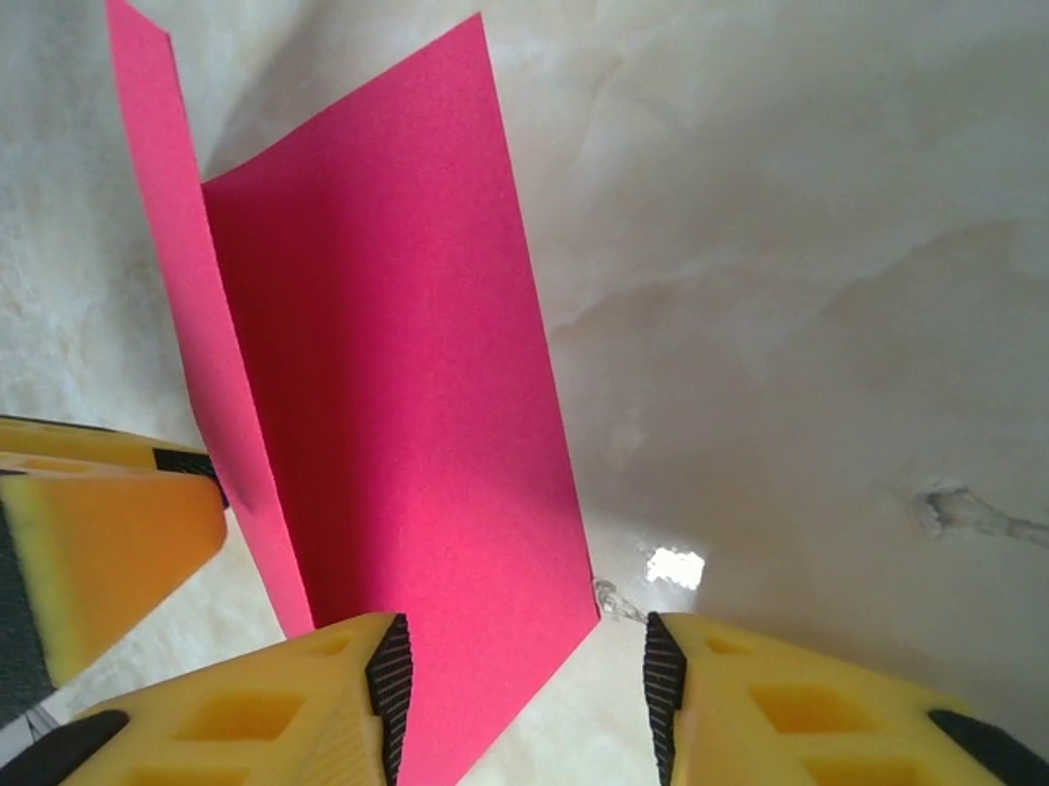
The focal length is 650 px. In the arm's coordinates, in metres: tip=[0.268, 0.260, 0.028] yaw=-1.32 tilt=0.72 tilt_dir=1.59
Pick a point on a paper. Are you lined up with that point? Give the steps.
Paper: at (395, 361)
Going straight down, the gripper lands at: (599, 589)
Offset right in the image ≈ -0.046 m
Offset up in the image ≈ 0.033 m
Image right, in the arm's axes = (cos(yaw), sin(yaw)) = (cos(-1.32), sin(-1.32)) = (0.248, -0.969)
Image up, in the arm's axes = (-sin(yaw), cos(yaw)) = (0.969, 0.248)
Move = offset right × image right + offset up × image up = -0.046 × (0.248, -0.969) + 0.033 × (0.969, 0.248) = (0.021, 0.053) m
Target = tip + move = (0.268, 0.260) + (0.021, 0.053) = (0.289, 0.313) m
Distance to move = √(0.021² + 0.053²) = 0.057 m
Lined up (within 0.02 m)? 0.057 ≥ 0.02, so no
